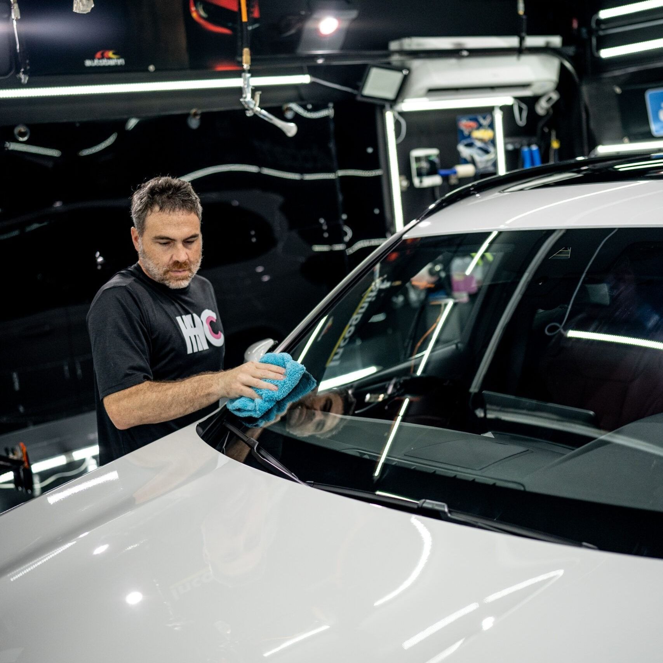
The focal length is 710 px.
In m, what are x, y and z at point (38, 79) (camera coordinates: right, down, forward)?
(-1.38, -1.18, 3.34)

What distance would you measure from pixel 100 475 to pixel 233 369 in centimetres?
41

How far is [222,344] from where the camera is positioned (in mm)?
2352

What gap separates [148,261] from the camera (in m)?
2.15

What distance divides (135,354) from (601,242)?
1264 millimetres

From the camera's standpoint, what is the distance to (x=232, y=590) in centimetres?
123

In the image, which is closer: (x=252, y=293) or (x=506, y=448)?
(x=506, y=448)

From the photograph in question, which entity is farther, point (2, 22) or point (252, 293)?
point (252, 293)

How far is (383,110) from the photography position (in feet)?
16.1

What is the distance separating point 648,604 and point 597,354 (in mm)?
867

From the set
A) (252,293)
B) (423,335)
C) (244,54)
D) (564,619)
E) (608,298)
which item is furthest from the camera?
(252,293)

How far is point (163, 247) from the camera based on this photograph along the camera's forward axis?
2.12 m

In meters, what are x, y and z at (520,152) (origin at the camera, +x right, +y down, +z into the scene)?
(1.47, -1.39, 5.51)

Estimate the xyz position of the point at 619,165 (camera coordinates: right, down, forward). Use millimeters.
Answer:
(770, -445, 1901)

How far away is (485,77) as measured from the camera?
4.74 m

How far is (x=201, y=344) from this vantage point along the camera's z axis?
224cm

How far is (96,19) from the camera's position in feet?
11.1

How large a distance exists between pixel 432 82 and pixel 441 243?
9.33ft

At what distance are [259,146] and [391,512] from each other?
10.4 feet

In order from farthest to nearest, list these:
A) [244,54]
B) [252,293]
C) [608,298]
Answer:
1. [252,293]
2. [244,54]
3. [608,298]

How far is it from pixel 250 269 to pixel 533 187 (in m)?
2.44

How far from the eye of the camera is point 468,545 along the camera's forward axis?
49.3 inches

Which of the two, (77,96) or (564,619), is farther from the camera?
(77,96)
